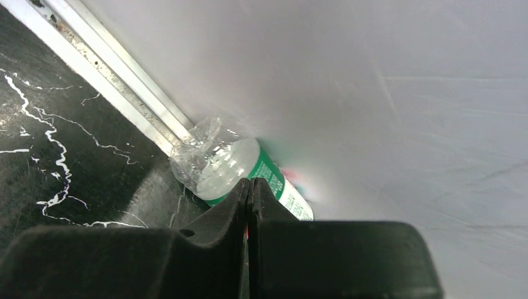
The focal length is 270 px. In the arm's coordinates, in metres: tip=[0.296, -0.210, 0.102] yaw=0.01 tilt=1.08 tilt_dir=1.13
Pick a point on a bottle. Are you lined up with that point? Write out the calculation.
Bottle: at (216, 157)
Going straight down, the gripper lands at: (207, 179)
Error right in the picture: about 0.006 m
Error up in the picture: about 0.016 m
Picture right, in the arm's axes = (cos(yaw), sin(yaw)) = (cos(0.01), sin(0.01)) = (1.000, 0.010)
Picture up, in the arm's axes = (-sin(yaw), cos(yaw)) = (-0.010, 1.000)
Move = error right * picture right + error up * picture up = 0.006 * (1.000, 0.010) + 0.016 * (-0.010, 1.000) = (0.006, 0.016) m
New position = tip + move = (0.296, -0.210) + (0.006, 0.016) = (0.302, -0.194) m
Distance to move = sqrt(0.006^2 + 0.016^2) = 0.017 m
Lined up (within 0.02 m)? 0.017 < 0.02, so yes
